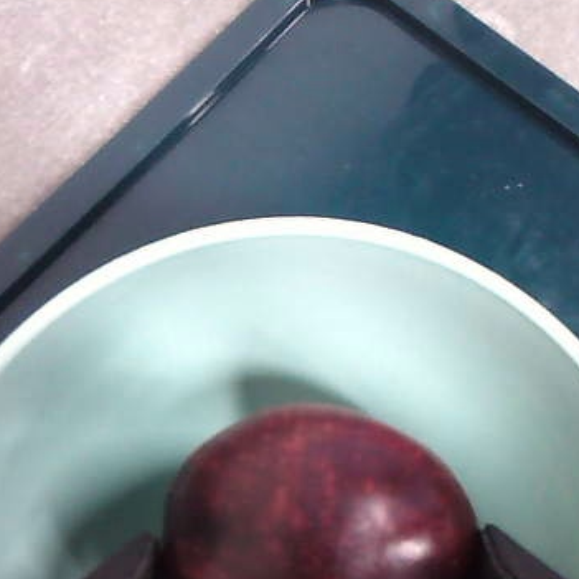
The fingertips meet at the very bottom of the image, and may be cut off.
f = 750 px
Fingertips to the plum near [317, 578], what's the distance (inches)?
0.7
